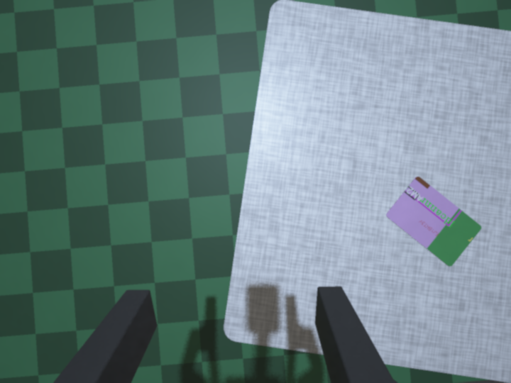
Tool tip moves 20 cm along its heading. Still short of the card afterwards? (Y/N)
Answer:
N.
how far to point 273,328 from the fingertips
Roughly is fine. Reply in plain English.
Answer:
approx 18 cm
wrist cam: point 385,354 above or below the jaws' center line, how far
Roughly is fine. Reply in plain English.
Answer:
Just 17 cm down.
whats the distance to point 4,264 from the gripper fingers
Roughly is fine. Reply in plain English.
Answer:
It's 30 cm.
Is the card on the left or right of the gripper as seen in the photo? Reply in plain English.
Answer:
Easy: right.
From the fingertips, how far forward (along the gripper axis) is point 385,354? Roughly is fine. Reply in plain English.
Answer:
Around 10 cm forward.
